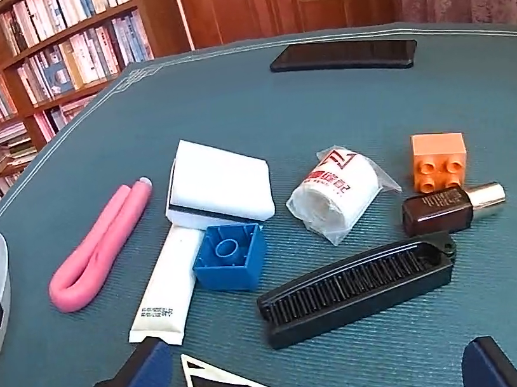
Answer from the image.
* **which farther the black comb vs the black phone:** black phone
* **the black comb width estimate (mm):** 30
* **the black comb span (mm):** 99
